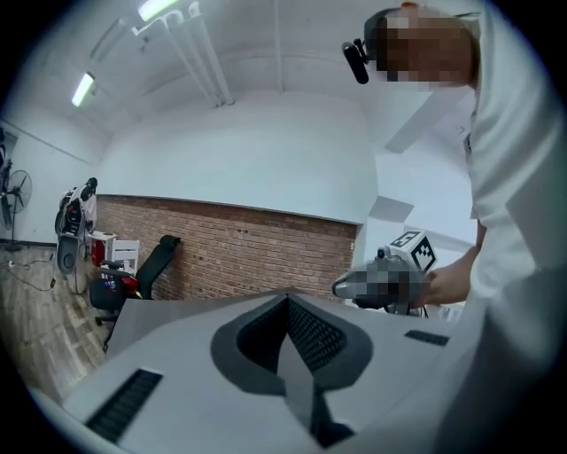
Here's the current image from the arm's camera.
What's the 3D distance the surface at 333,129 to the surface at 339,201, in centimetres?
84.0 centimetres
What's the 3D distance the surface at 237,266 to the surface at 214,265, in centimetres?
25.5 centimetres
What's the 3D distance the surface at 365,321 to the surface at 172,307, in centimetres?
81.0 centimetres
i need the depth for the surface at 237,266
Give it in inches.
Somewhere near 48.6 inches.
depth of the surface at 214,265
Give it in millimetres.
Close to 1242 millimetres.
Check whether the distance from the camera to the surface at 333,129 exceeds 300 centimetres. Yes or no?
No
